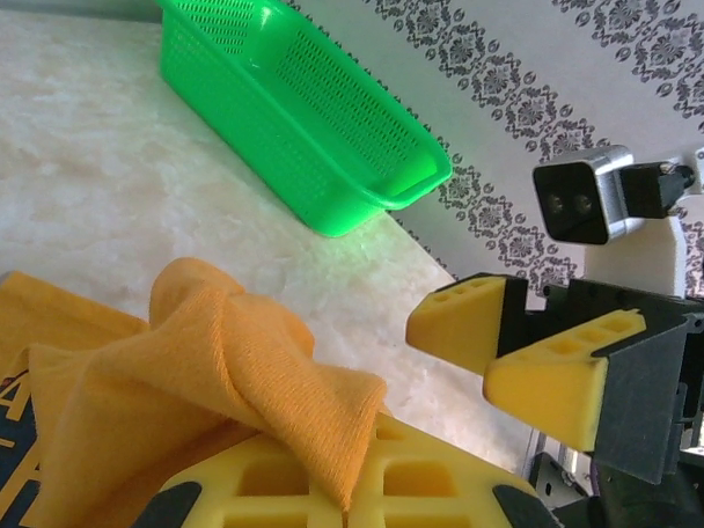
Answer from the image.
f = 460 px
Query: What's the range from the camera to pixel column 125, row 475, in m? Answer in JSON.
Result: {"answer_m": 0.10}
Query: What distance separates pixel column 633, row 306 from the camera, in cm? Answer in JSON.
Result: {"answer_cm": 20}
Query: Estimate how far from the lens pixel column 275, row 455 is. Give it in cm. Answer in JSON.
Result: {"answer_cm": 7}
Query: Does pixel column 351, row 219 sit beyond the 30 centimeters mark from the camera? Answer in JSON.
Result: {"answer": true}
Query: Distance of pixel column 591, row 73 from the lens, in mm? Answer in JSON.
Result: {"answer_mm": 531}
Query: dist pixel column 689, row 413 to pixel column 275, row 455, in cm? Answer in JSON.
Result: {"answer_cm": 19}
